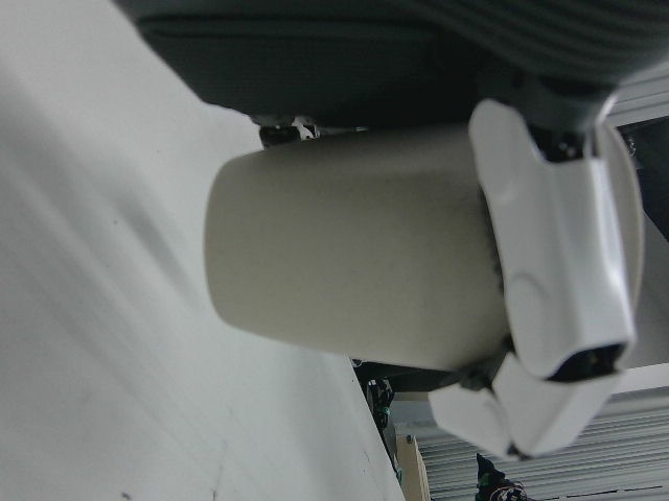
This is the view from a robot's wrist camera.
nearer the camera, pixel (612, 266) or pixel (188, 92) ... Pixel (612, 266).
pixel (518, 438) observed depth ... 93 mm.
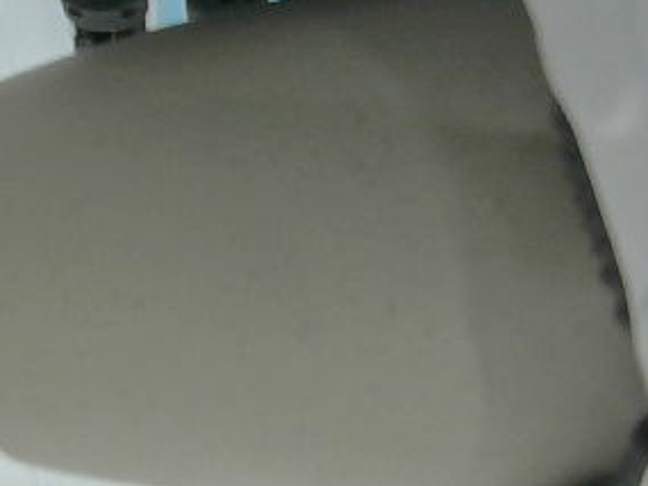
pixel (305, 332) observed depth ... 109 mm.
